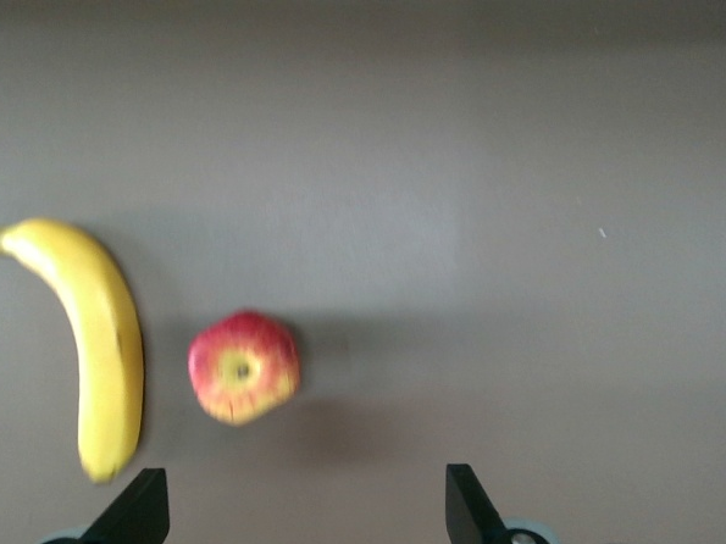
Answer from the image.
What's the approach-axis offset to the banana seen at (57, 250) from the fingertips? 15.0 cm
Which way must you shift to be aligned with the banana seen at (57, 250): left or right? left
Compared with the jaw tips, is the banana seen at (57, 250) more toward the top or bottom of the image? top
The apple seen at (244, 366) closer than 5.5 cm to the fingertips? no
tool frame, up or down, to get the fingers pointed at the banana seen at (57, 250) up
